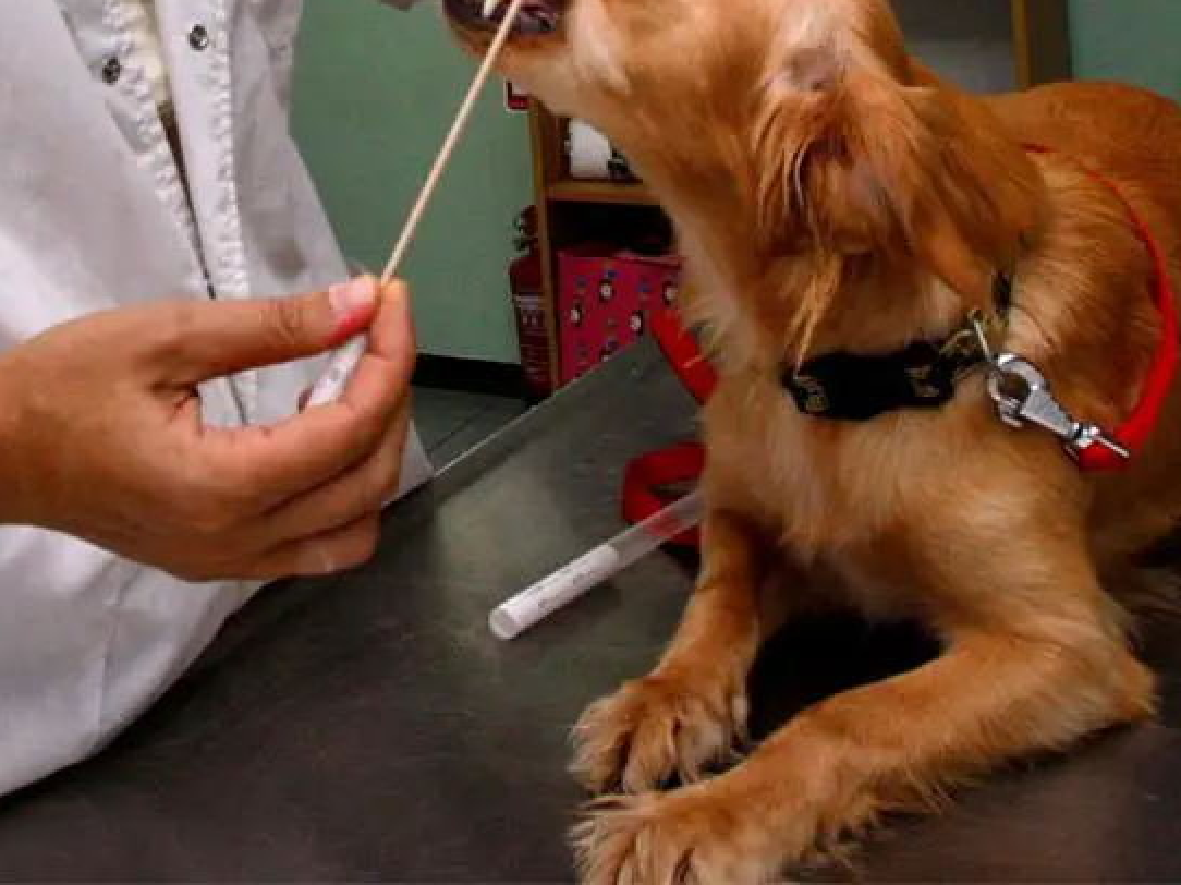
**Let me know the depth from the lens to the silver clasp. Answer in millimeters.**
984 millimetres.

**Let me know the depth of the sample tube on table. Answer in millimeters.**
1089 millimetres.

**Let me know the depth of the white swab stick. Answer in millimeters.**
875 millimetres.

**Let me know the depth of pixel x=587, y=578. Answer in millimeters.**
1086 millimetres.

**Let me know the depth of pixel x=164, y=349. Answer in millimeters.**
813 millimetres.

